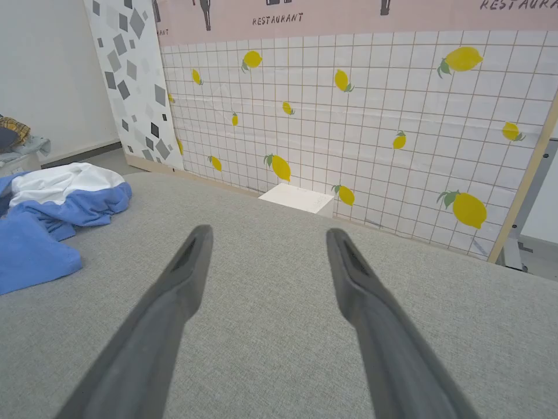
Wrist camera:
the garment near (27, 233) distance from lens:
335 mm
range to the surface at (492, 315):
291 mm
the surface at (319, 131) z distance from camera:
930 mm
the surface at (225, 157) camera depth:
1213 mm
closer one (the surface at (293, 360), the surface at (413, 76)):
the surface at (293, 360)
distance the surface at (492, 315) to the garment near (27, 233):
532 mm
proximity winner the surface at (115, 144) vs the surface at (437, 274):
the surface at (437, 274)
